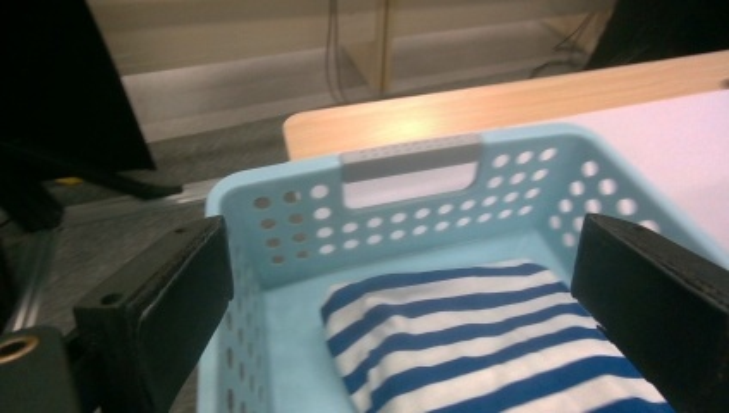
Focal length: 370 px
[INFO] the basket at (413, 160) z distance from camera: 20.2 centimeters
[INFO] range delta the point at (657, 126) minus the point at (580, 312): 16.6 centimeters
[INFO] measured depth of the cloth at (463, 339): 18.1 centimeters
[INFO] the point at (587, 293) depth: 8.2 centimeters
[INFO] Distance (the basket at (413, 160), the point at (657, 126)): 30.5 centimeters
